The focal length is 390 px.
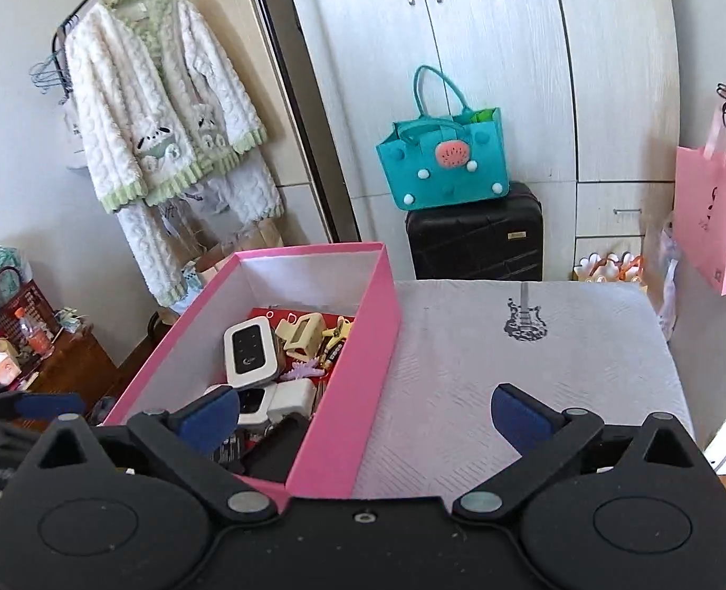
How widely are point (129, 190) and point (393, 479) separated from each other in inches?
36.46

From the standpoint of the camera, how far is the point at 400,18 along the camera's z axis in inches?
33.31

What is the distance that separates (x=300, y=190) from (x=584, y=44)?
1.059 meters

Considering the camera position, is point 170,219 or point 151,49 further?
point 170,219

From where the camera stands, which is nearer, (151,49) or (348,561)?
(348,561)

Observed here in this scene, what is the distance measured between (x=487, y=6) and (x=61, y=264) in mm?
1671

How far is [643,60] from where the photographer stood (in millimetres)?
715

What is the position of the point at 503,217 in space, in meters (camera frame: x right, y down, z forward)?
(0.345, -0.191, 0.915)

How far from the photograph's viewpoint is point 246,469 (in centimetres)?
30.9

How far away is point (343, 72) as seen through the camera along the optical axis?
977mm

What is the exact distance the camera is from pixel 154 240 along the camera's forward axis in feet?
3.298

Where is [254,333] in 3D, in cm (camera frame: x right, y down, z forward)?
(-12.4, 4.4, 43.7)

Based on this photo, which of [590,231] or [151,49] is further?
[590,231]

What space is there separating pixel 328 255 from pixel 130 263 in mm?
1442

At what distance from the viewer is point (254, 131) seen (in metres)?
1.113

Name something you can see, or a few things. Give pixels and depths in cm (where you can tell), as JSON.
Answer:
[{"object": "black suitcase", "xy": [474, 238], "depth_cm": 95.4}, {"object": "grey-covered table", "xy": [500, 378]}, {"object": "robe", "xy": [158, 109], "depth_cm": 87.5}, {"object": "wooden cabinet", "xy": [52, 362], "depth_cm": 88.4}, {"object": "pink box", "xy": [369, 389], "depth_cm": 34.7}]

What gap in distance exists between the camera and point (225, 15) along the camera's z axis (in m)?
0.998

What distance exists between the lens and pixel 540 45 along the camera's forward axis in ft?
2.613
